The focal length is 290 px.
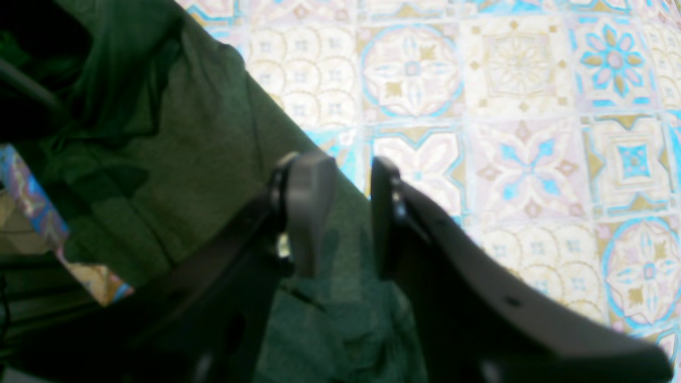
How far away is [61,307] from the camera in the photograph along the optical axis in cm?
23.4

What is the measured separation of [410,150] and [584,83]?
16.2 cm

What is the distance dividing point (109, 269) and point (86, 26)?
0.183 m

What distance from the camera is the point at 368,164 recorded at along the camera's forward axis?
22.4 centimetres

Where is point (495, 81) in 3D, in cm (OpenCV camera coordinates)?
(12.7, -9.1, 23.9)

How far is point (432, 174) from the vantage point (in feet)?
0.740

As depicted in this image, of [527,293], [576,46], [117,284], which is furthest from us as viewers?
[576,46]

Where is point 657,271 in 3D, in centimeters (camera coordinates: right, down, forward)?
(24.9, 6.3, 22.4)

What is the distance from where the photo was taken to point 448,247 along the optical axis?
0.229ft

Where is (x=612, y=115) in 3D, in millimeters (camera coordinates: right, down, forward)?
(227, -63, 240)

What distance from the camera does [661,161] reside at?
0.236m

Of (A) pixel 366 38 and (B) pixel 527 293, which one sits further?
(A) pixel 366 38

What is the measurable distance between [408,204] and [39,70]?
296 mm

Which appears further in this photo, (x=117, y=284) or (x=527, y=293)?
(x=117, y=284)

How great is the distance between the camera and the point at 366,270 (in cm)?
21.1

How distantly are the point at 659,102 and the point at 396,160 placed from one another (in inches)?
9.27

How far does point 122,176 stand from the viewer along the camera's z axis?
0.698 feet

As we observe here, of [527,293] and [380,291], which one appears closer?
[527,293]

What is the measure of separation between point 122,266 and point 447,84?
278mm

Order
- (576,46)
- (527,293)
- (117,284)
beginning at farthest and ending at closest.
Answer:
1. (576,46)
2. (117,284)
3. (527,293)

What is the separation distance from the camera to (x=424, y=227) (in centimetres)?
7.8

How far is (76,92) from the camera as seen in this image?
0.211 m

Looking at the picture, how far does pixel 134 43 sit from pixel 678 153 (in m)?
0.445
